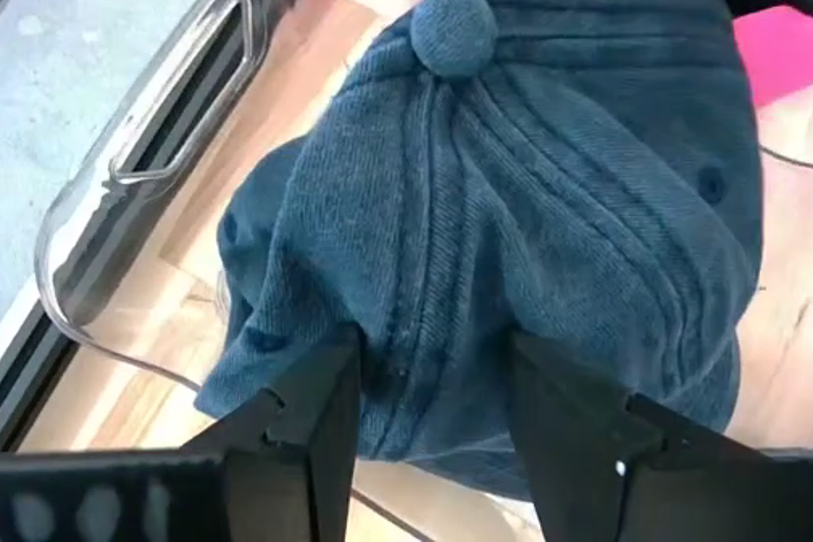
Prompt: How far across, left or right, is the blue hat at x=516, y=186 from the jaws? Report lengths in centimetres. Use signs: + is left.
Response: -1.5

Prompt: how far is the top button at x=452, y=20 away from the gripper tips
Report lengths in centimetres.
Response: 6.5

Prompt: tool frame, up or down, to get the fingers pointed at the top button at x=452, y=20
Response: up

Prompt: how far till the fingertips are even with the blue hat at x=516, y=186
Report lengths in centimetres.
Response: 0.6

